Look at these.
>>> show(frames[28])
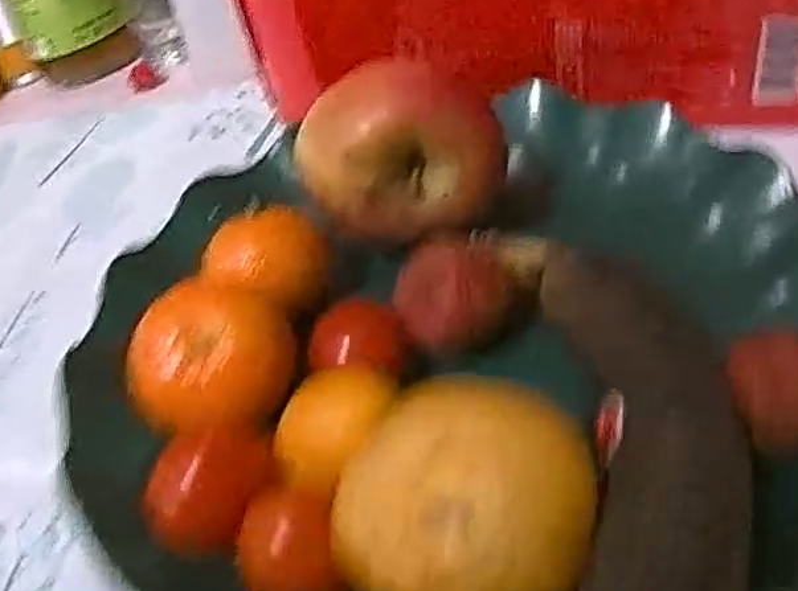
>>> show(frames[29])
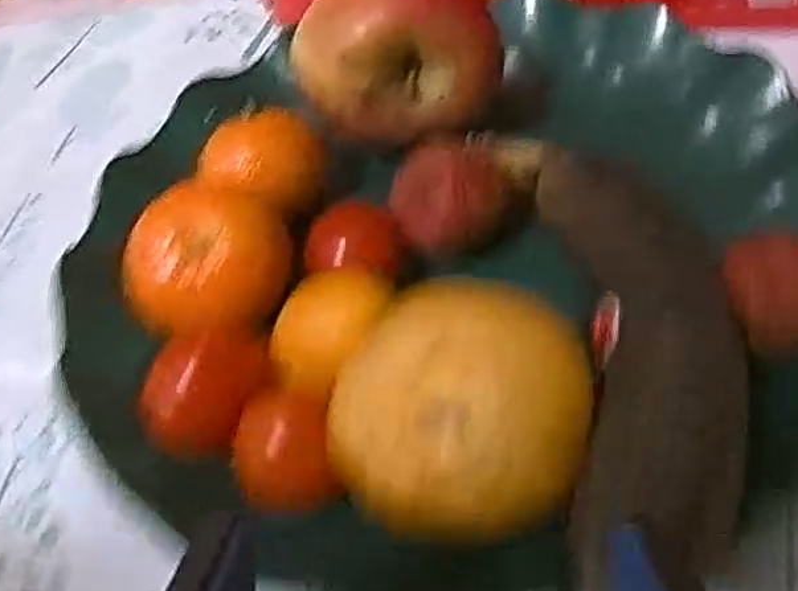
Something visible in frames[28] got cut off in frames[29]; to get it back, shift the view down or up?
up

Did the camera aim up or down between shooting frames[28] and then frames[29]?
down

